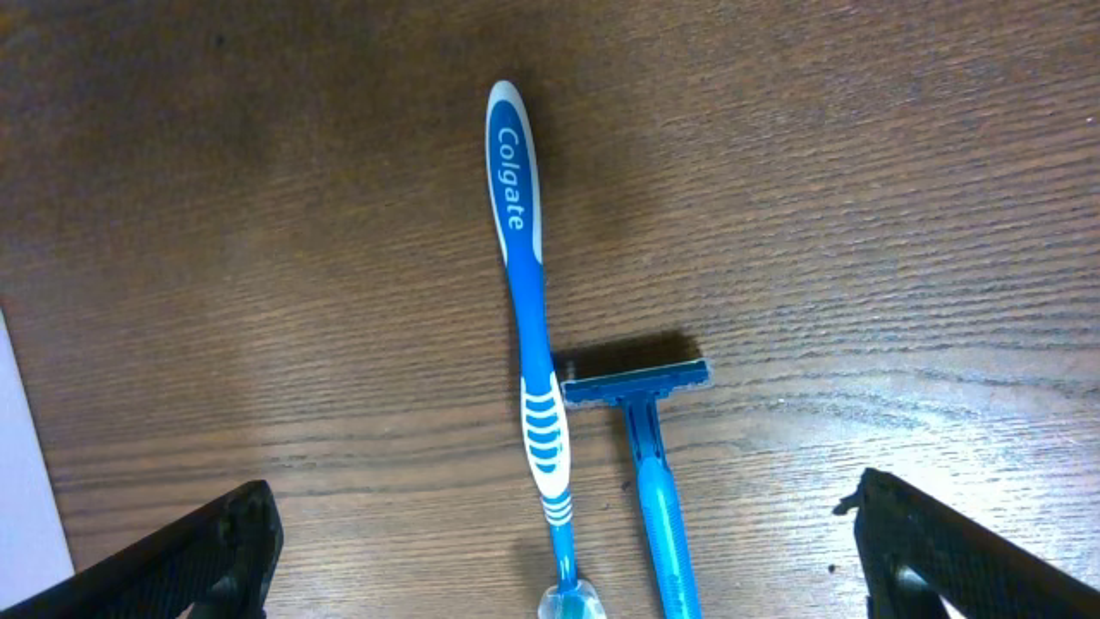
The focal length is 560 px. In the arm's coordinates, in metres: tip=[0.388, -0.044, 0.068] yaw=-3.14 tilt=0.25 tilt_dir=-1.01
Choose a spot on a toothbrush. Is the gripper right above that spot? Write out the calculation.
Toothbrush: at (547, 435)
Going straight down, the gripper lands at: (577, 381)
Gap right in the picture ≈ -0.008 m
Gap up in the picture ≈ -0.016 m
Picture right, in the arm's axes = (cos(yaw), sin(yaw)) = (cos(-3.14), sin(-3.14)) = (-1.000, -0.002)
Picture up, in the arm's axes = (-sin(yaw), cos(yaw)) = (0.002, -1.000)
Move = gap right · picture right + gap up · picture up = -0.008 · (-1.000, -0.002) + (-0.016) · (0.002, -1.000) = (0.008, 0.016) m
Goal = tip + move = (0.388, -0.044) + (0.008, 0.016) = (0.396, -0.028) m
Distance to move = √(0.008² + 0.016²) = 0.018 m
Lined up (within 0.02 m)? 0.018 < 0.02, so yes
